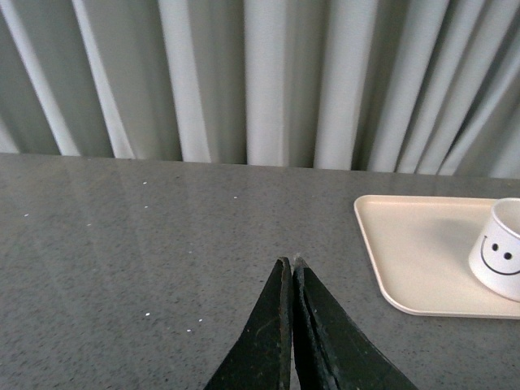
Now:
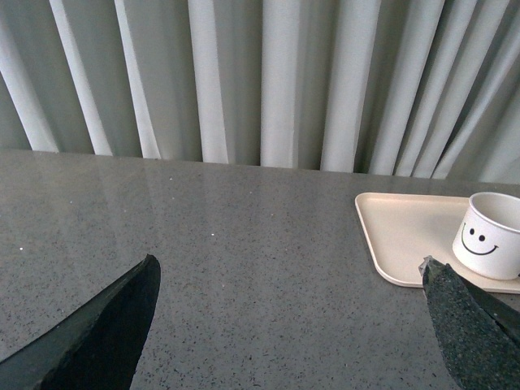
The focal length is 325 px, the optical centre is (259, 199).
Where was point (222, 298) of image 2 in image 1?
[198, 338]
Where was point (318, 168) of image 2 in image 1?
[311, 165]
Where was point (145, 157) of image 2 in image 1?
[116, 156]
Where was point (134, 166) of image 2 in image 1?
[103, 169]
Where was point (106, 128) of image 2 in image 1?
[70, 126]
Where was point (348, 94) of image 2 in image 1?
[344, 82]
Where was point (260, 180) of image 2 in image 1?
[246, 182]
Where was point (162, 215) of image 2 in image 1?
[131, 229]
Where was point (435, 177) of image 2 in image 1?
[441, 173]
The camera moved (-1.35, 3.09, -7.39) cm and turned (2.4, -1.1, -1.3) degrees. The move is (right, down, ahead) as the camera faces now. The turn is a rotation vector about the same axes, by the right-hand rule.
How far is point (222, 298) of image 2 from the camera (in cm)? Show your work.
Same point in image 1: (198, 338)
Lens distortion: small
Without the rotation = (198, 338) rotated by (-2.4, 1.1, 1.3) degrees = (200, 352)
Disparity in y = 352 - 298 = 54 px
Pixels from centre = 352 - 199 = 153 px
Depth = (focal length × move down - pixels from centre × move ahead) / disparity = (325 × 3.09 - 153 × (-7.39)) / 54 = (1004.25 - (-1130.67)) / 54 = 2134.92 / 54 = 39.5 cm
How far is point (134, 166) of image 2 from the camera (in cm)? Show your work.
Same point in image 1: (103, 169)
Lens distortion: small
Without the rotation = (103, 169) rotated by (-2.4, 1.1, 1.3) degrees = (112, 179)
Disparity in x = 112 - 134 = -22 px
Pixels from centre = 112 - 259 = -147 px
Depth = (focal length × move right - pixels from centre × move ahead) / disparity = (325 × (-1.35) - (-147) × (-7.39)) / (-22) = (-438.75 - 1086.33) / (-22) = -1525.08 / (-22) = 69.3 cm
